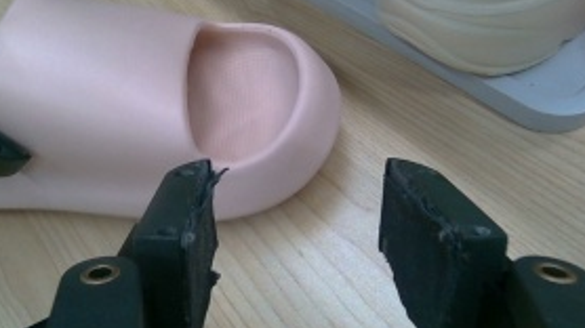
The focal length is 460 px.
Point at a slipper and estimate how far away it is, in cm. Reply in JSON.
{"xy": [131, 91], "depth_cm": 17.4}
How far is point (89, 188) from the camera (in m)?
0.199
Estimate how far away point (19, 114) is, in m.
0.176
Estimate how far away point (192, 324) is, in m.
0.077
